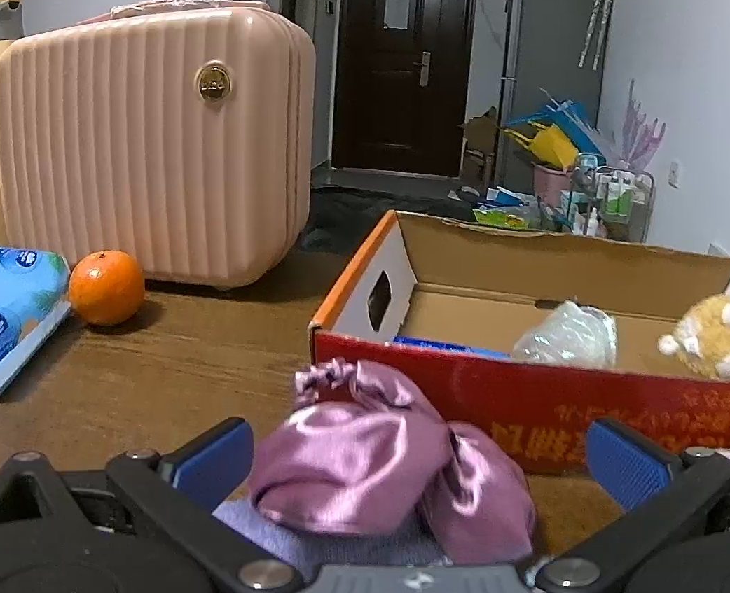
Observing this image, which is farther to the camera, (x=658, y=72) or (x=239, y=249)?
(x=658, y=72)

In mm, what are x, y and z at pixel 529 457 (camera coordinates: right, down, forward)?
(82, 81, 245)

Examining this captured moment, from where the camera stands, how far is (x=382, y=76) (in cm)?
441.6

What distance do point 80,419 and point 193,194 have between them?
0.197 meters

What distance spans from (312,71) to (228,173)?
0.475ft

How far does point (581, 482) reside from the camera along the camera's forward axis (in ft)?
0.799

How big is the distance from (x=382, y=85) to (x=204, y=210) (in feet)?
14.603

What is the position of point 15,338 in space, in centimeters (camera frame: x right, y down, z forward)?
(-23.7, 2.8, 29.5)

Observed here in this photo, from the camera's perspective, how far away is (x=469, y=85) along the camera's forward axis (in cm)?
430.6

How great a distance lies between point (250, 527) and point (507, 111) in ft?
9.501

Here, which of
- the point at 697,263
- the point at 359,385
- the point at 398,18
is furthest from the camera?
the point at 398,18

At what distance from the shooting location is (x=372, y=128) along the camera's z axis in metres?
4.644

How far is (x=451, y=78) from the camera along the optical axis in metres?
4.313

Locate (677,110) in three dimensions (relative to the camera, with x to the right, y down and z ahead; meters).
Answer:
(1.092, -0.666, 1.533)

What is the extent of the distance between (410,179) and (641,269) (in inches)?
168.62

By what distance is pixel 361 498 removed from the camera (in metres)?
0.159

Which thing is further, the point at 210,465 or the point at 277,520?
the point at 277,520

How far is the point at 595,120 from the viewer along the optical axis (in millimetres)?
2612

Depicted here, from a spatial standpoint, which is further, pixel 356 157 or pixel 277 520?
pixel 356 157

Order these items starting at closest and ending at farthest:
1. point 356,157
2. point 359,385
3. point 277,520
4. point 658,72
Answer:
1. point 277,520
2. point 359,385
3. point 658,72
4. point 356,157

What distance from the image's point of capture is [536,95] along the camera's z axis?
264.0cm

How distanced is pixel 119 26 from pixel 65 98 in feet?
0.264

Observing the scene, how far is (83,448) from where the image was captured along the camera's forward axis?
0.255 meters
